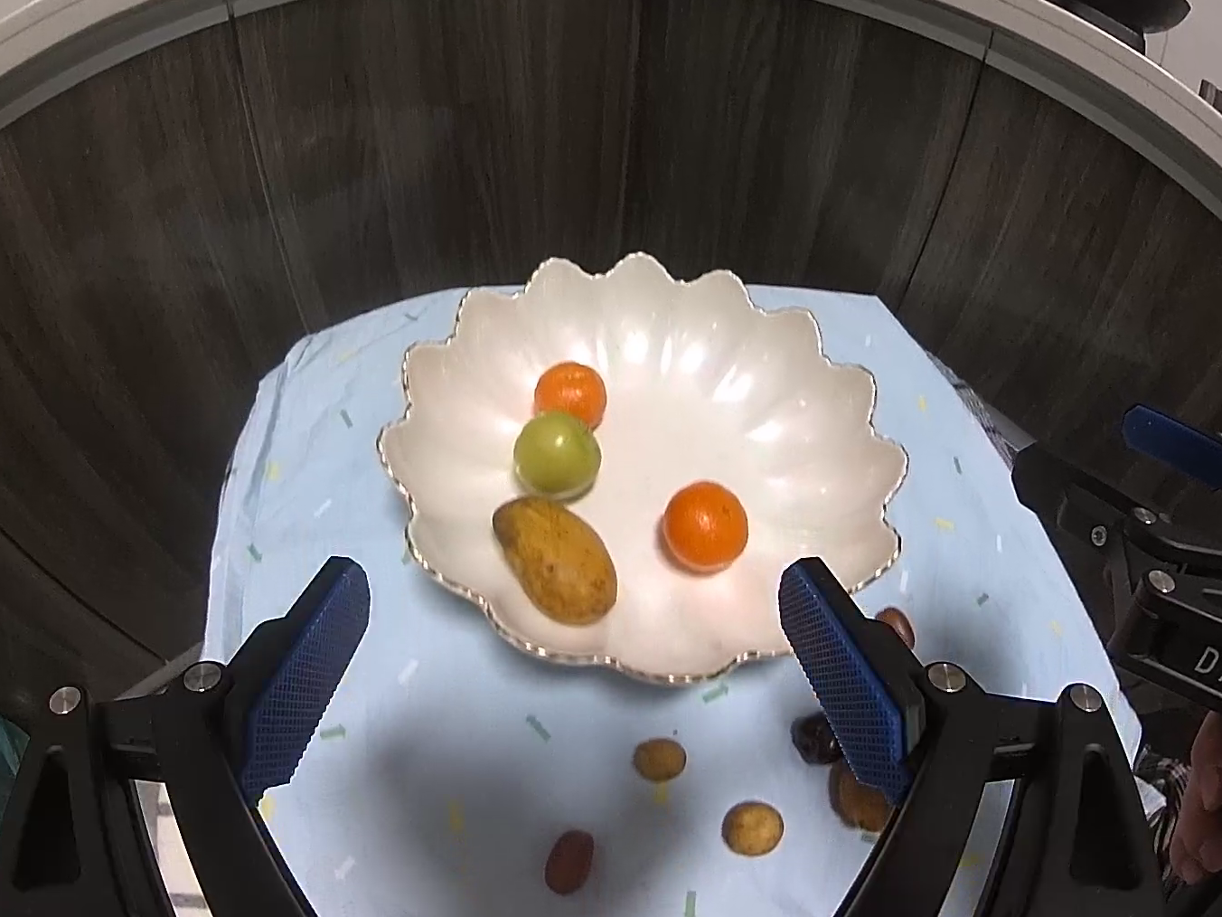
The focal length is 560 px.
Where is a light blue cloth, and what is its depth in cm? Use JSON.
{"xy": [310, 448], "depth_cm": 33.7}
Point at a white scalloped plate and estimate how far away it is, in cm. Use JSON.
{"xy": [807, 375], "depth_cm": 34.1}
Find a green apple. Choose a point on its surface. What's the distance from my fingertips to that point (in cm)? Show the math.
Where the fingertips would meet: pixel (572, 553), depth ≈ 13.1 cm
Green apple: pixel (556, 454), depth ≈ 29.1 cm
Ahead = object depth − fingertip depth = 29.1 − 13.1 = 16.0 cm
Right of the fingertips ≈ -0.9 cm
Down from the fingertips ≈ -1.1 cm
Straight-line distance = √(ahead² + right² + down²) = √(16.0² + (-0.9)² + (-1.1)²) = 16.1 cm
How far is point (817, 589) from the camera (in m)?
0.092
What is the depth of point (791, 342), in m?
0.350
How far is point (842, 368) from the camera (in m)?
0.322
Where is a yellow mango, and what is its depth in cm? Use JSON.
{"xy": [556, 561], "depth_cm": 24.7}
